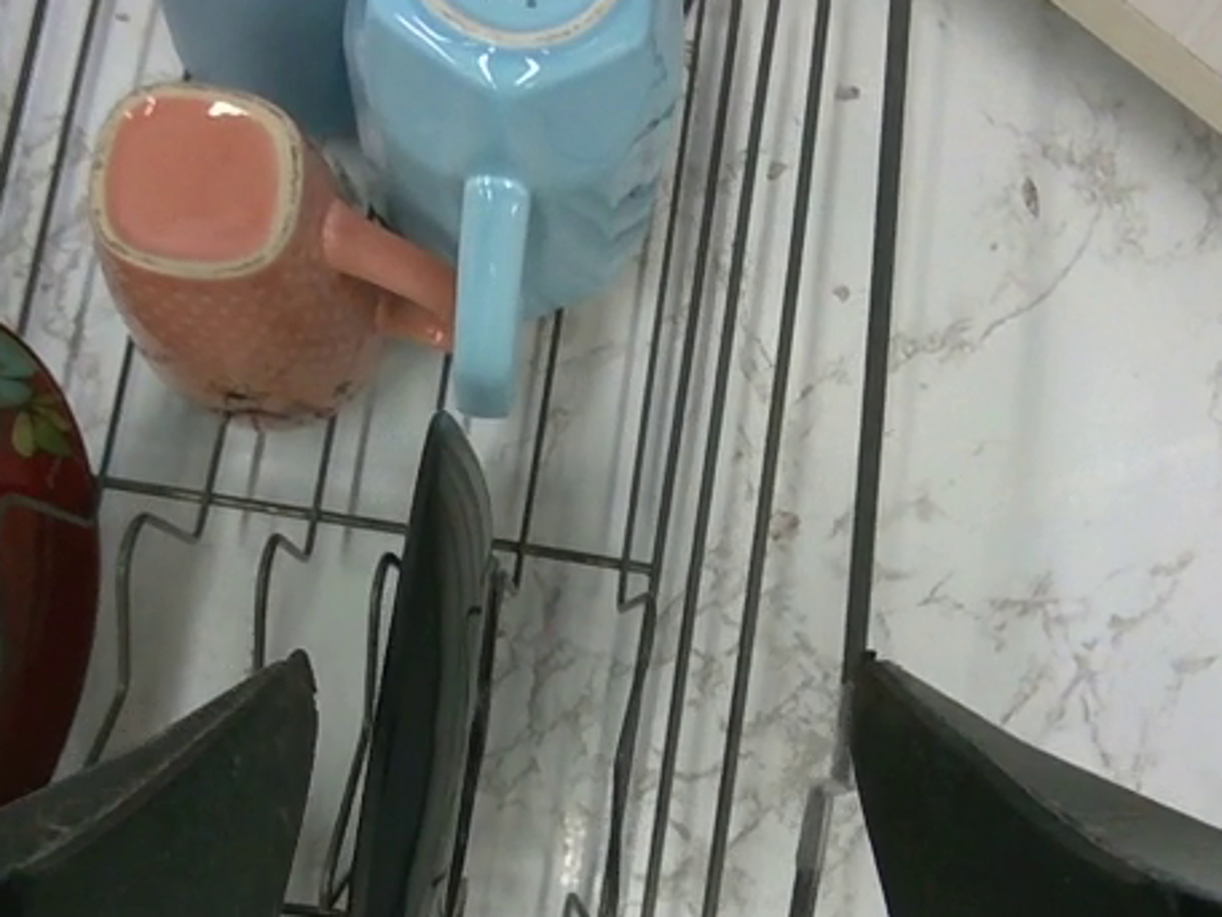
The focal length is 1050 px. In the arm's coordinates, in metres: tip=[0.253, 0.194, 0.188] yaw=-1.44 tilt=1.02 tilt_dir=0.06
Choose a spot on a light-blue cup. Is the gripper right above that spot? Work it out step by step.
Light-blue cup: at (521, 57)
Going straight down, the gripper lands at: (524, 694)
Error right in the image ≈ -0.006 m
Error up in the image ≈ 0.123 m
Image right, in the arm's axes = (cos(yaw), sin(yaw)) = (cos(-1.44), sin(-1.44)) = (0.130, -0.991)
Image up, in the arm's axes = (-sin(yaw), cos(yaw)) = (0.991, 0.130)
Move = error right × image right + error up × image up = -0.006 × (0.130, -0.991) + 0.123 × (0.991, 0.130) = (0.121, 0.022) m
New position = tip + move = (0.253, 0.194) + (0.121, 0.022) = (0.374, 0.216) m
Length of the move = √(0.121² + 0.022²) = 0.123 m
Lined up (within 0.02 m)? 0.123 ≥ 0.02, so no
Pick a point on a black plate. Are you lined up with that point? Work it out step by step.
Black plate: at (424, 703)
Going straight down, the gripper lands at: (524, 694)
Error right in the image ≈ -0.024 m
Error up in the image ≈ -0.003 m
Image right, in the arm's axes = (cos(yaw), sin(yaw)) = (cos(-1.44), sin(-1.44)) = (0.130, -0.991)
Image up, in the arm's axes = (-sin(yaw), cos(yaw)) = (0.991, 0.130)
Move = error right × image right + error up × image up = -0.024 × (0.130, -0.991) + (-0.003) × (0.991, 0.130) = (-0.006, 0.023) m
New position = tip + move = (0.253, 0.194) + (-0.006, 0.023) = (0.247, 0.217) m
Length of the move = √((-0.006)² + 0.023²) = 0.024 m
Lined up (within 0.02 m)? 0.024 ≥ 0.02, so no
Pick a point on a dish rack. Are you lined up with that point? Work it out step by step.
Dish rack: at (773, 433)
Going straight down, the gripper lands at: (524, 694)
Error right in the image ≈ 0.077 m
Error up in the image ≈ 0.080 m
Image right, in the arm's axes = (cos(yaw), sin(yaw)) = (cos(-1.44), sin(-1.44)) = (0.130, -0.991)
Image up, in the arm's axes = (-sin(yaw), cos(yaw)) = (0.991, 0.130)
Move = error right × image right + error up × image up = 0.077 × (0.130, -0.991) + 0.080 × (0.991, 0.130) = (0.089, -0.066) m
New position = tip + move = (0.253, 0.194) + (0.089, -0.066) = (0.342, 0.128) m
Length of the move = √(0.089² + (-0.066)²) = 0.111 m
Lined up (within 0.02 m)? 0.111 ≥ 0.02, so no
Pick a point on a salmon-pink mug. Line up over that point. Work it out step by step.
Salmon-pink mug: at (226, 248)
Going straight down, the gripper lands at: (524, 694)
Error right in the image ≈ -0.067 m
Error up in the image ≈ 0.091 m
Image right, in the arm's axes = (cos(yaw), sin(yaw)) = (cos(-1.44), sin(-1.44)) = (0.130, -0.991)
Image up, in the arm's axes = (-sin(yaw), cos(yaw)) = (0.991, 0.130)
Move = error right × image right + error up × image up = -0.067 × (0.130, -0.991) + 0.091 × (0.991, 0.130) = (0.081, 0.078) m
New position = tip + move = (0.253, 0.194) + (0.081, 0.078) = (0.334, 0.272) m
Length of the move = √(0.081² + 0.078²) = 0.112 m
Lined up before moving (within 0.02 m)? 0.112 ≥ 0.02, so no
